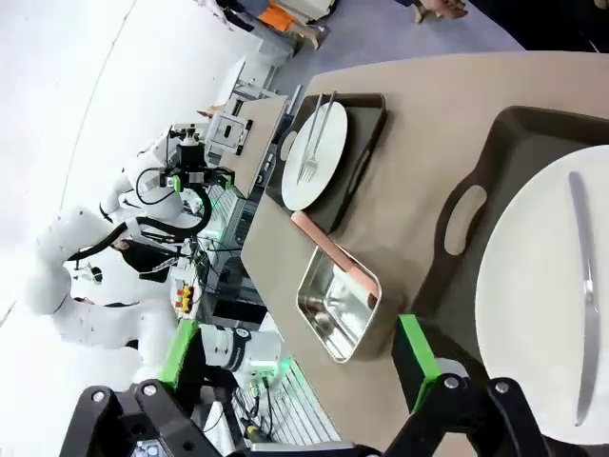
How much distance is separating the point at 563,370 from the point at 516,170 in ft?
0.716

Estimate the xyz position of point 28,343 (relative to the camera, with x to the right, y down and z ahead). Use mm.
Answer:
(-3004, 1179, 2728)

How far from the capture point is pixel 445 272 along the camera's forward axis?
0.374 m

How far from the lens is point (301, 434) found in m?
0.765

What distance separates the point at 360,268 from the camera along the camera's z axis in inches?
17.63

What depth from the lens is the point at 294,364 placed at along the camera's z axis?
2.897 ft

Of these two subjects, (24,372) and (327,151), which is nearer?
(327,151)

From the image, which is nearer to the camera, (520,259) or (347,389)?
(520,259)

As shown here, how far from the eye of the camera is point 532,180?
0.289 metres

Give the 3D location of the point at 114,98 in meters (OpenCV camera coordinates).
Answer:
(-2.644, -1.875, 4.019)

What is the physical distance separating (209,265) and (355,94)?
1.550 meters

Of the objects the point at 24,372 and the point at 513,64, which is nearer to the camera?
the point at 513,64

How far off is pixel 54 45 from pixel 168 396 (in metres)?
5.407

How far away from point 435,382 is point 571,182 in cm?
27.5

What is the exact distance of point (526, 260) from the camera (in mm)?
284

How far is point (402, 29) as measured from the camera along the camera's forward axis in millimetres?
2179

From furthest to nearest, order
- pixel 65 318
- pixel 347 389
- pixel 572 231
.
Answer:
pixel 65 318
pixel 347 389
pixel 572 231

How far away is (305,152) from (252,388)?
2.167ft

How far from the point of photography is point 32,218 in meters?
3.951

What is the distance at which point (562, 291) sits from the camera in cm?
24.4

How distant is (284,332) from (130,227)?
451 millimetres

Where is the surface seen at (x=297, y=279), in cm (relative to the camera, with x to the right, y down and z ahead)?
(-1.7, 9.2, 70.0)

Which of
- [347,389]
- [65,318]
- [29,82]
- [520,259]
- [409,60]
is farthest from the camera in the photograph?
[29,82]
